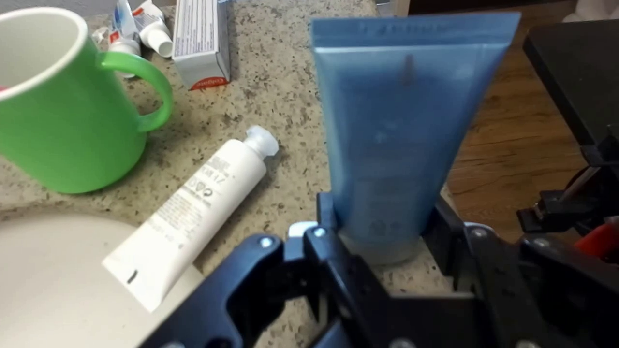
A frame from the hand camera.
Of the right or left border of the picture, which does the green mug at column 74, row 127 sit nearer to?

left

Is a left pan the correct fix for the tube at column 153, row 256 being off-centre?

yes

